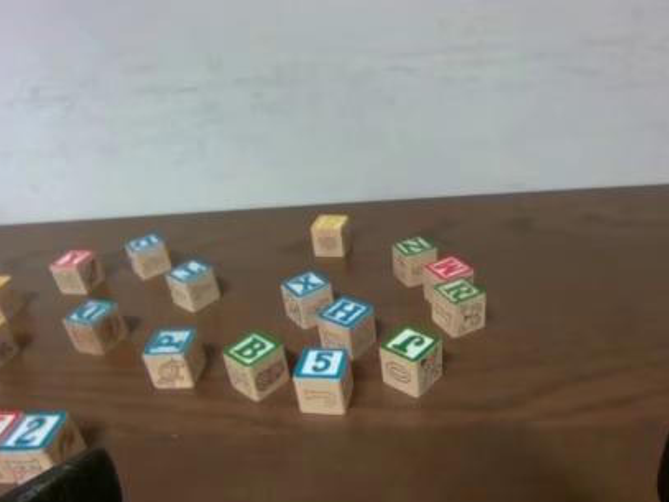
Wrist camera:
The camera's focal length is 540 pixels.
### How far should the jaws open to grab the block seen at (411, 351)?
It measures about 3.8 cm.

### How far into the scene is the block seen at (411, 351), counting from the camera?
The block seen at (411, 351) sits about 33.7 cm away.

